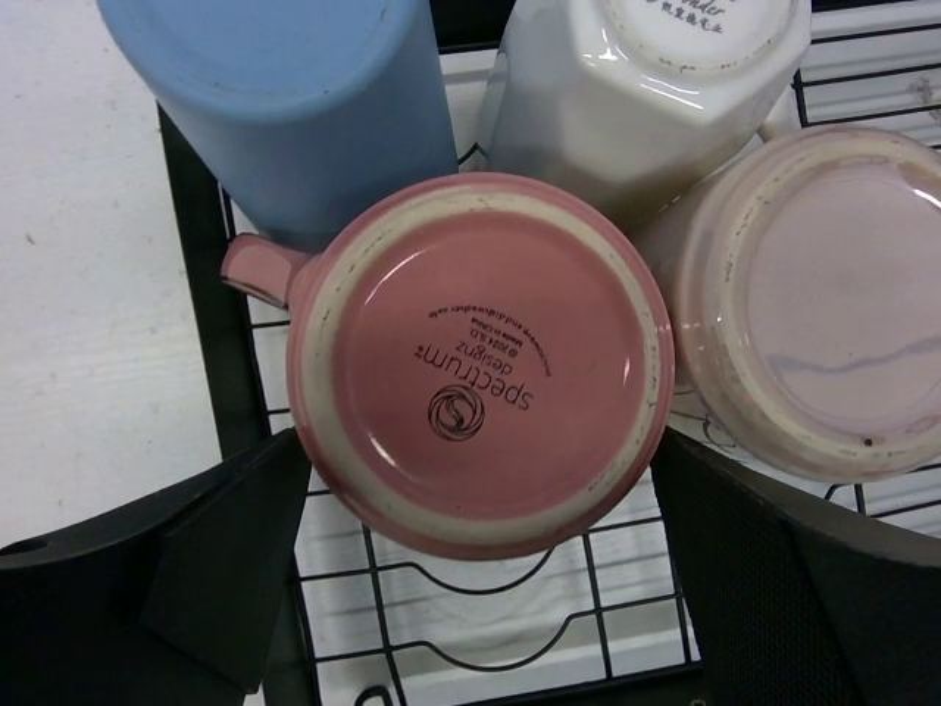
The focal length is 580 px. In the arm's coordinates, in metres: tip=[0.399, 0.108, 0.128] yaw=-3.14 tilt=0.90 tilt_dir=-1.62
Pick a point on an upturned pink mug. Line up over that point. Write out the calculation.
Upturned pink mug: at (478, 361)
Going straight down, the gripper lands at: (476, 431)
Gap right in the image ≈ -0.001 m
Gap up in the image ≈ 0.017 m
Image right, in the arm's axes = (cos(yaw), sin(yaw)) = (cos(-3.14), sin(-3.14)) = (-1.000, -0.002)
Image up, in the arm's axes = (-sin(yaw), cos(yaw)) = (0.002, -1.000)
Move = gap right × image right + gap up × image up = -0.001 × (-1.000, -0.002) + 0.017 × (0.002, -1.000) = (0.001, -0.017) m
Goal = tip + move = (0.399, 0.108) + (0.001, -0.017) = (0.400, 0.091) m
Length of the move = √(0.001² + (-0.017)²) = 0.017 m
Lined up to begin with (within 0.02 m)? 0.017 < 0.02, so yes
